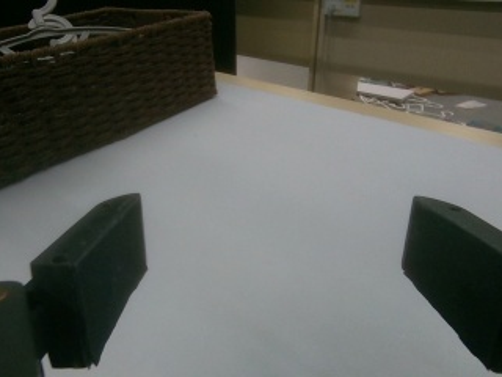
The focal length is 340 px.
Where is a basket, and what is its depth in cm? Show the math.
Position in the image: (71, 96)
Edge pixels: (41, 47), (84, 152)
Size in the image = √((84 - 41)² + (152 - 47)²) = 113 px
Physical size ≈ 11.5 cm
Depth = focal length · physical size / size in the image = 340 · 11.5 / 113 = 34.6 cm
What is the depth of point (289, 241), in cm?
27.0
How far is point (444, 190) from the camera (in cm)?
31.7
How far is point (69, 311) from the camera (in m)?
0.067
